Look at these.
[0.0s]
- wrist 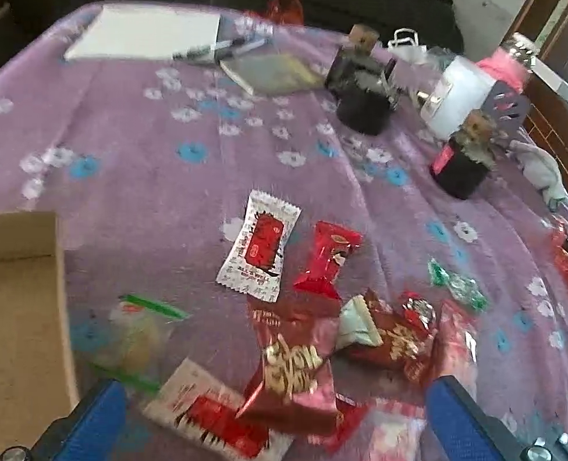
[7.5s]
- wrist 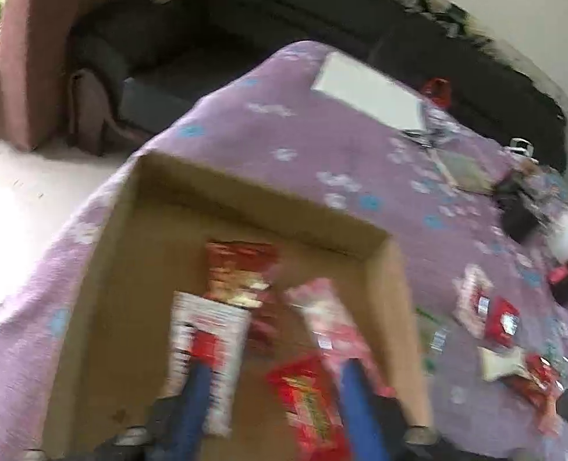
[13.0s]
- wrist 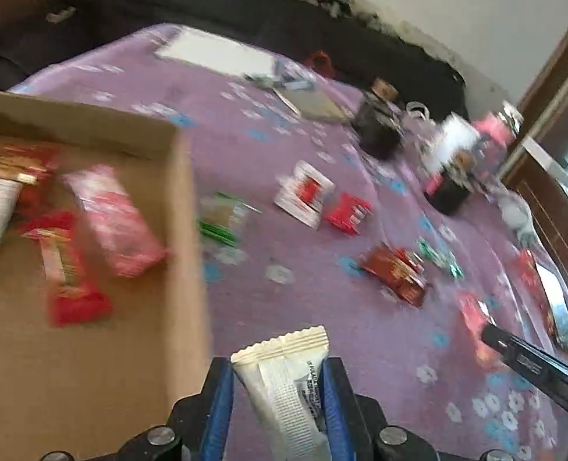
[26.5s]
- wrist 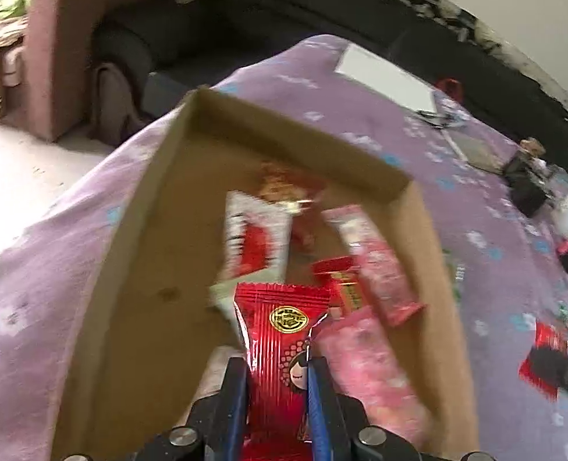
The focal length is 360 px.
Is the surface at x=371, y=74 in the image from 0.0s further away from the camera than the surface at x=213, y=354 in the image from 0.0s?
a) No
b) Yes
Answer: b
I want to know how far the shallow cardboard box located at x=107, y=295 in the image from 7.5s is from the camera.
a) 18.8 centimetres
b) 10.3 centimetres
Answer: a
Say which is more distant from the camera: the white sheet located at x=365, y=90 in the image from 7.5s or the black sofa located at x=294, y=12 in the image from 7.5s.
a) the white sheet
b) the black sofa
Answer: b
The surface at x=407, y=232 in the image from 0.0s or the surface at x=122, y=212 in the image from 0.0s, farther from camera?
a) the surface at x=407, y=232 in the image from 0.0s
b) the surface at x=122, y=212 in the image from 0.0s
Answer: a
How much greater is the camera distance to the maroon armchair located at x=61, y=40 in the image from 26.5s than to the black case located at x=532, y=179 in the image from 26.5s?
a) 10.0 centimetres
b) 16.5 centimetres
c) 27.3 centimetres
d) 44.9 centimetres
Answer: d
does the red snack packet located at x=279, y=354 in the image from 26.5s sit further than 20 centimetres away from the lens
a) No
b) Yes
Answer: a
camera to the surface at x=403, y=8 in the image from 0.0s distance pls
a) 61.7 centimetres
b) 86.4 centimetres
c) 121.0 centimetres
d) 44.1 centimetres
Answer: c
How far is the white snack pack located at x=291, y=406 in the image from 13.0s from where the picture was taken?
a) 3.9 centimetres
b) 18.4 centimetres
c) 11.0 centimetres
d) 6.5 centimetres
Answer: c
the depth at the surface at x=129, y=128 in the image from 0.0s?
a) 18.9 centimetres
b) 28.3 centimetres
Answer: b
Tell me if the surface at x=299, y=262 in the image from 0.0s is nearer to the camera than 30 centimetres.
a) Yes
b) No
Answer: a
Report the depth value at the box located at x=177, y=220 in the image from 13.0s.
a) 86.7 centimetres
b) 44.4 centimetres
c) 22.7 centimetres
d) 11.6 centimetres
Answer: c
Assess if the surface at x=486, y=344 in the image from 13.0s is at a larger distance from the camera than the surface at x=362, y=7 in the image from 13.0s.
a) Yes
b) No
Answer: b
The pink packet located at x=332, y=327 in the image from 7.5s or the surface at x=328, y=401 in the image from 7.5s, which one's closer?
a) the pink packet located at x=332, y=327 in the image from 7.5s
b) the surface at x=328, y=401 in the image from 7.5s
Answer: b
